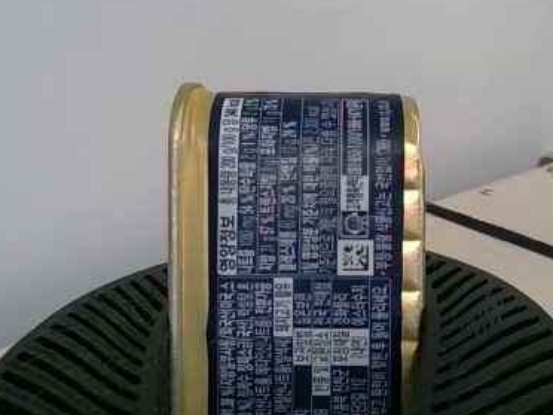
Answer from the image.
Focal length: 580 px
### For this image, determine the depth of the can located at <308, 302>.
Roughly 4.0 inches.

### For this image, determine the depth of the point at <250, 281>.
Roughly 4.0 inches.

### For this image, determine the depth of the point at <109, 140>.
Roughly 19.0 inches.

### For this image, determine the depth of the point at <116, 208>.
Roughly 19.5 inches.

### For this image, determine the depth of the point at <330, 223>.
Roughly 4.0 inches.

